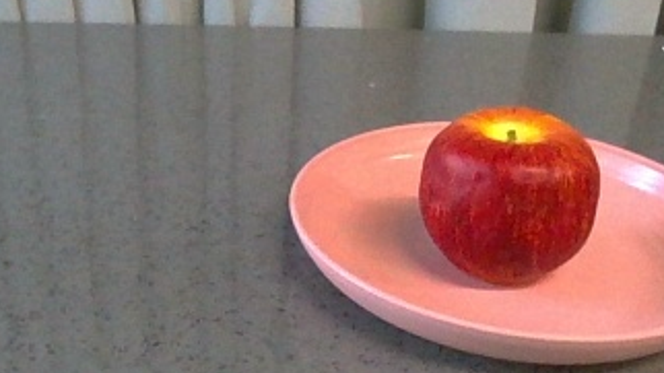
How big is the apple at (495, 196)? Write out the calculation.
Physical span ≈ 6.9 cm
Edges: (419, 196), (599, 196)
Apparent span = 599 - 419 = 180 px
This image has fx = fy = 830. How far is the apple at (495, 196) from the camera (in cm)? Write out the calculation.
Depth = focal length · physical span / apparent span = 830 · 6.9 / 180 = 31.8 cm
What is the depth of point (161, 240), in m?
0.387
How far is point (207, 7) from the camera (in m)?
0.723
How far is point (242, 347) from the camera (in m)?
0.313
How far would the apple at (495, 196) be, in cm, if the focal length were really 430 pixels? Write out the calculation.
Depth = focal length · physical span / apparent span = 430 · 6.9 / 180 = 16.5 cm
